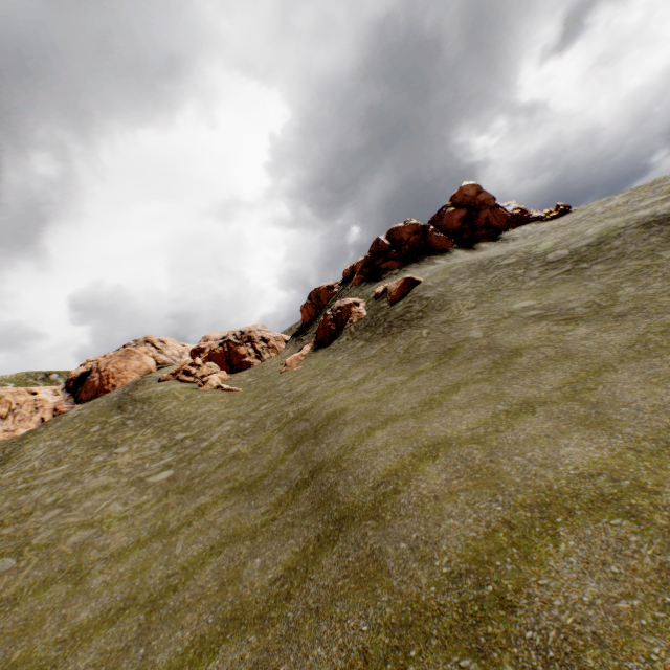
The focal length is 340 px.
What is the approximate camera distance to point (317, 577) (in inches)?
267

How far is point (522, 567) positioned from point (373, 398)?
965 centimetres

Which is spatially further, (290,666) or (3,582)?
(3,582)

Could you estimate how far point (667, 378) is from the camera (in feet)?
27.5

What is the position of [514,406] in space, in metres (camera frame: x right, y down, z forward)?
(5.09, 2.03, 9.50)

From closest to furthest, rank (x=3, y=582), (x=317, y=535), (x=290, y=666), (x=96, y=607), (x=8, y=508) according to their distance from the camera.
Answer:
(x=290, y=666) < (x=317, y=535) < (x=96, y=607) < (x=3, y=582) < (x=8, y=508)

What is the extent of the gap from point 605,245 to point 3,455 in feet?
152

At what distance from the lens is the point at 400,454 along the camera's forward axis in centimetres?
897

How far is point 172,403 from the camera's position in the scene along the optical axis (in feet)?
91.1

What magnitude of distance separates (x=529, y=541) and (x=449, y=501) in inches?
62.6

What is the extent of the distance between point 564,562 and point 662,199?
104ft

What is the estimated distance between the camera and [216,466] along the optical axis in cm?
1594

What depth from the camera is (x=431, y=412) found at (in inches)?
432

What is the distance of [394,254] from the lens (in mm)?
35688

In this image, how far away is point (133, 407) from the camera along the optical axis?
94.0 feet

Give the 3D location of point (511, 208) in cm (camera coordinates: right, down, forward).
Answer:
(2170, -1552, 4122)

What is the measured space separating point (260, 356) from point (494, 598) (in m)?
38.2

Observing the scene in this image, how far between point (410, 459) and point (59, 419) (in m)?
40.8

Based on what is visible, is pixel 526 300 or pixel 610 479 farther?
pixel 526 300

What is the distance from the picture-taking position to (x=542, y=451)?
7.06 metres

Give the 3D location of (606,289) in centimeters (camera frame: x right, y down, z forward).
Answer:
(1200, -201, 1480)

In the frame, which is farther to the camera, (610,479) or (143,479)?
(143,479)

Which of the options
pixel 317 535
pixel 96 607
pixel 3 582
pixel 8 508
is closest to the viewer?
pixel 317 535
